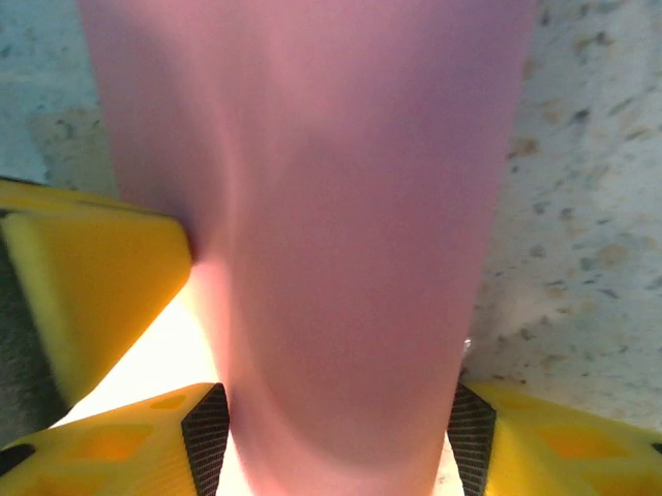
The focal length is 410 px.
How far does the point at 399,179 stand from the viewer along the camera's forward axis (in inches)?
2.95

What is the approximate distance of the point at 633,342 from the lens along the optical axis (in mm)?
75

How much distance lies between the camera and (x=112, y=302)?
72 mm

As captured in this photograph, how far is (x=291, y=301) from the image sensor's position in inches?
3.50

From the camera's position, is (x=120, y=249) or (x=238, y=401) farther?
(x=238, y=401)

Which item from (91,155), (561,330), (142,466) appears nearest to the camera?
(142,466)

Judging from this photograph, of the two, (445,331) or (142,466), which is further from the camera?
(445,331)

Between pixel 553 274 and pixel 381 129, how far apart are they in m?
0.042

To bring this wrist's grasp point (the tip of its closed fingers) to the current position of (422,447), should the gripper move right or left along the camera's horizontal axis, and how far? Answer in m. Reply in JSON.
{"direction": "right", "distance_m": 0.020}

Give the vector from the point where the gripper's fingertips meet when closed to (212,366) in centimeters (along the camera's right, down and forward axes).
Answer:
(-3.4, -0.4, 1.6)

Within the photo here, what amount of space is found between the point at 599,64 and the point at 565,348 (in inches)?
2.04

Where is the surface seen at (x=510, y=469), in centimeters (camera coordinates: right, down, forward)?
(2.8, 3.4, 6.3)

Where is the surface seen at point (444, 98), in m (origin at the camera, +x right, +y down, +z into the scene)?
(0.019, -0.026, 0.068)

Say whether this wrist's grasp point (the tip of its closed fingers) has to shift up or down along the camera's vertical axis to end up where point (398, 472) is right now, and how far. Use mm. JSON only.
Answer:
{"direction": "down", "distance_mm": 20}

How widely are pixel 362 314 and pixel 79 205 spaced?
0.059 m

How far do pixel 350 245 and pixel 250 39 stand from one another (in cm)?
4.2

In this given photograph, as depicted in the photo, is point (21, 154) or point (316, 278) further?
point (21, 154)

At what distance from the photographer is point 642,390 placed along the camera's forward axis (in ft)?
0.256

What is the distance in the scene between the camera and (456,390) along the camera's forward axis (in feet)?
0.289

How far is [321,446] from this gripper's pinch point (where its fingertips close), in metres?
0.017

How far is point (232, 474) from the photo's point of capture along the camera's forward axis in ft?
0.379

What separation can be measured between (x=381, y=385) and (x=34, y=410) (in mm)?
65

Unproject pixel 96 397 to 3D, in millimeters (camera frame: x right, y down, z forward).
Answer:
(-84, 52, 143)

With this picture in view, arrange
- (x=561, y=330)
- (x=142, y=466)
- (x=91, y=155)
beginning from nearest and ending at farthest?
(x=142, y=466) < (x=561, y=330) < (x=91, y=155)

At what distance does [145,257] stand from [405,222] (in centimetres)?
5.2

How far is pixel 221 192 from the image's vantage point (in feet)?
0.282

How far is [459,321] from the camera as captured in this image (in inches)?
3.32
